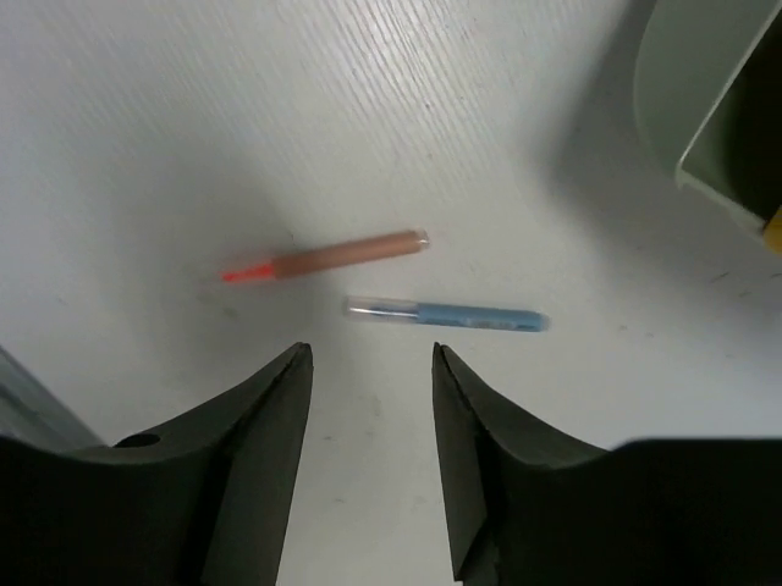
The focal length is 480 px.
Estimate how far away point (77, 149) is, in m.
0.21
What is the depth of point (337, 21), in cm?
21.1
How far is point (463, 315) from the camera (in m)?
0.27
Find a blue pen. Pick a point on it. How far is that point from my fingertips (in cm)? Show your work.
Where the fingertips would meet: pixel (371, 353), depth ≈ 14.9 cm
Blue pen: pixel (384, 310), depth ≈ 26.7 cm
Ahead = object depth − fingertip depth = 26.7 − 14.9 = 11.8 cm
Right of the fingertips ≈ 0.2 cm
Down from the fingertips ≈ -1.1 cm
Straight-line distance = √(ahead² + right² + down²) = √(11.8² + 0.2² + (-1.1)²) = 11.9 cm
